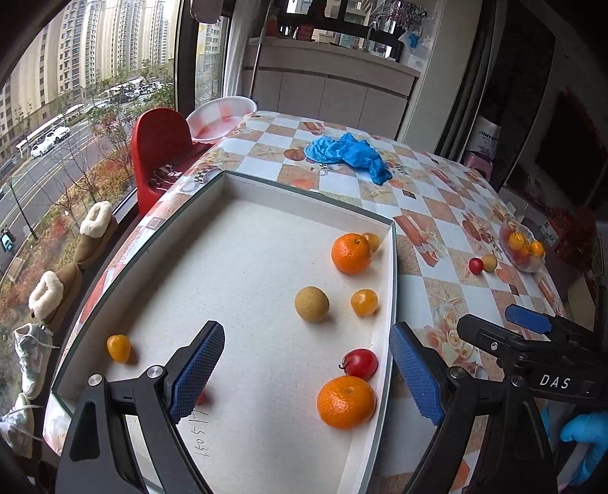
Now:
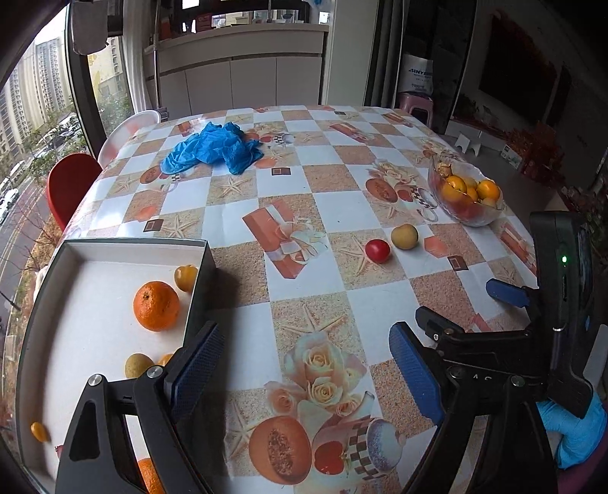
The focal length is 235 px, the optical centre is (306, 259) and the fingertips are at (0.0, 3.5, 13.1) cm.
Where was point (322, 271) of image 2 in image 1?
[446, 267]
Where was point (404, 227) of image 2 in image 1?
[491, 256]
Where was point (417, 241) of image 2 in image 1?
[494, 268]
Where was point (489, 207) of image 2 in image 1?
[537, 259]
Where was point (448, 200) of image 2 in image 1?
[511, 248]
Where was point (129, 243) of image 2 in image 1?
[313, 197]
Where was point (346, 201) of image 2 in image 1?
[452, 230]
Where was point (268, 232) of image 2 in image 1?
[413, 233]
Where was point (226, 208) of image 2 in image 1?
[378, 206]
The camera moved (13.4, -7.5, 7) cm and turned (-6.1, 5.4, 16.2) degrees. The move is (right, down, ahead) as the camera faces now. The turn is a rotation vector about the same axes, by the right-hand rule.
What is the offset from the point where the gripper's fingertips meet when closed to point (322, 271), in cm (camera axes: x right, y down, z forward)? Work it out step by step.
In image 1: (446, 267)
Lens distortion: too large to triangulate
Estimated depth ≈ 20.6 cm
Right of the camera = (x − centre x) × depth ÷ focal length = (322 − 306) × 20.6 ÷ 235 = 1.4 cm
Down from the camera = (y − centre y) × depth ÷ focal length = (271 − 259) × 20.6 ÷ 235 = 1.1 cm
Offset = (right, down, depth) − fingertips = (1.4, 1.1, 20.6) − (0.0, 3.5, 13.1) = (1.4, -2.4, 7.5) cm
Would closing now pinch that exact spot? no
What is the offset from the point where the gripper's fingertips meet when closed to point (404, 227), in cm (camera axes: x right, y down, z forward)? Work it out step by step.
In image 1: (491, 256)
Lens distortion: too large to triangulate
Estimated depth ≈ 21.4 cm
Right of the camera ≈ 9.6 cm
Down from the camera ≈ -3.1 cm
Offset = (right, down, depth) − fingertips = (9.6, -3.1, 21.4) − (0.0, 3.5, 13.1) = (9.6, -6.6, 8.3) cm
Would closing now pinch that exact spot? no
